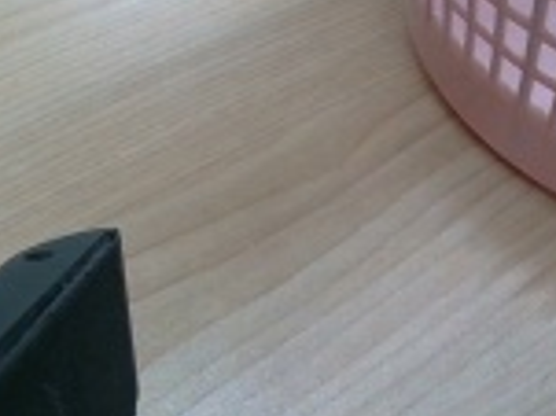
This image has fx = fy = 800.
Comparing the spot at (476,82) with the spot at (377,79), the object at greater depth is the spot at (377,79).
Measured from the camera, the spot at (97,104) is 23.9 cm away.
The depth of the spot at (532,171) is 20.6 cm.
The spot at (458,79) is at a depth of 21.0 cm.
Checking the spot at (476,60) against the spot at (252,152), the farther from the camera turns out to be the spot at (252,152).
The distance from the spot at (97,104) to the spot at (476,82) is 10.7 cm.
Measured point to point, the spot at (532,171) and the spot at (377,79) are 5.6 cm apart.
